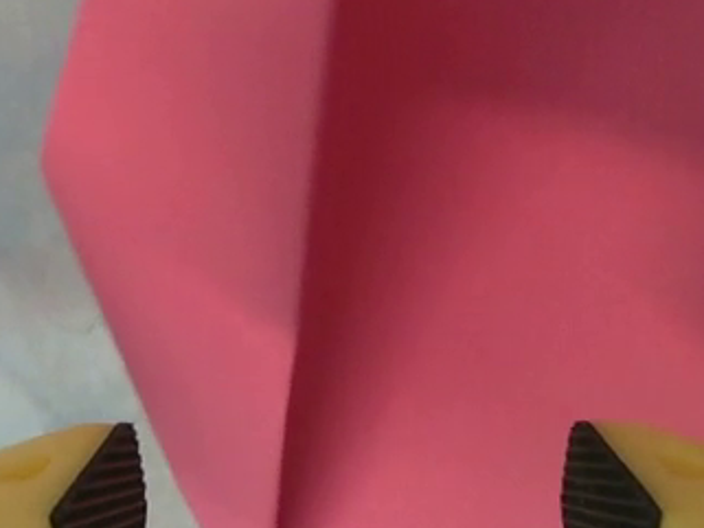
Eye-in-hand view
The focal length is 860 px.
Give the lateral move that would center the gripper on the pink paper at <516, 147>. (Unit: centimeters) Format: JSON Count right as positive.
Answer:
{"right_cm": 2.4}
How far should the end effector advance along its axis to be level with the pink paper at <516, 147> (centimeters)? Format: JSON
Answer:
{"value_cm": 4.2}
How big a vertical shift, in the gripper's frame, aims the gripper at the pink paper at <516, 147> (centimeters)? Format: JSON Positive means down.
Answer:
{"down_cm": -1.8}
